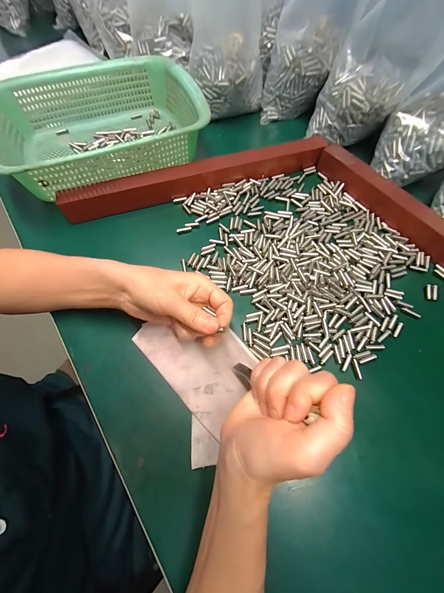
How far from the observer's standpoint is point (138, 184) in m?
0.323

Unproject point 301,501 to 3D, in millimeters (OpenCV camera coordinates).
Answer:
(135, 349, 403)

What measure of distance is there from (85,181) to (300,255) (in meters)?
0.306

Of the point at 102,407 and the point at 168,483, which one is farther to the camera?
the point at 102,407

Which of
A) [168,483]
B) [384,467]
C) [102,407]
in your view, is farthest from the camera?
[384,467]

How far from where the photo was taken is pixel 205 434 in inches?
9.21

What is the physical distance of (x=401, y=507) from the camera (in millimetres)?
313

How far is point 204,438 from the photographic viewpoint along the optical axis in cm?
23.3

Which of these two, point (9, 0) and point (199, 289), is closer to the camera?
point (199, 289)

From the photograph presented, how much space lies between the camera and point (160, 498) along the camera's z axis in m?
0.216

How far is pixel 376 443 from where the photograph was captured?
1.303ft

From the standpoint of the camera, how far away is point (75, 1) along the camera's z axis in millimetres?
495

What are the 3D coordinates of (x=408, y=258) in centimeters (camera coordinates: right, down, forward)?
(24.8, -5.1, 31.5)

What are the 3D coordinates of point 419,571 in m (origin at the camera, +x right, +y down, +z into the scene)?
(0.213, 0.298, 0.257)

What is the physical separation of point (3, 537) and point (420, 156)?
1.842ft

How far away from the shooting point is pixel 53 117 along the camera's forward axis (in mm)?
396

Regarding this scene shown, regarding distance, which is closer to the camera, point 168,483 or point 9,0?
point 168,483

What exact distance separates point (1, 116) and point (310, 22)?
0.466 meters

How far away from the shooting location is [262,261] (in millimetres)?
312

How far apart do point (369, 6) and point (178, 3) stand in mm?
292

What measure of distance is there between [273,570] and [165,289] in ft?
1.480

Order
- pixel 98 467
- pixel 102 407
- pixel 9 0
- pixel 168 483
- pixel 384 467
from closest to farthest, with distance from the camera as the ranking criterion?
pixel 168 483, pixel 102 407, pixel 98 467, pixel 384 467, pixel 9 0

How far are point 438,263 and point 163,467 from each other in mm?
406
